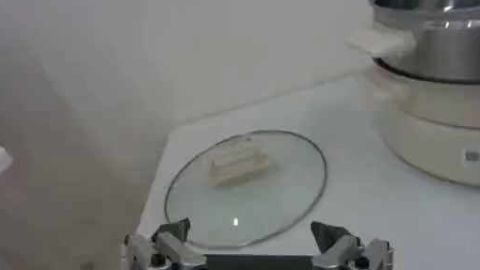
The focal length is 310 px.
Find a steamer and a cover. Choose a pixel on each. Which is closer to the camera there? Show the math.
Steamer: at (464, 79), depth: about 30.5 cm
Cover: at (248, 187), depth: about 51.7 cm
Comparison: 30.5 < 51.7
Answer: steamer
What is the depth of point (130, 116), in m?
0.804
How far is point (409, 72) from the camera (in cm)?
35.0
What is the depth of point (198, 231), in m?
0.471
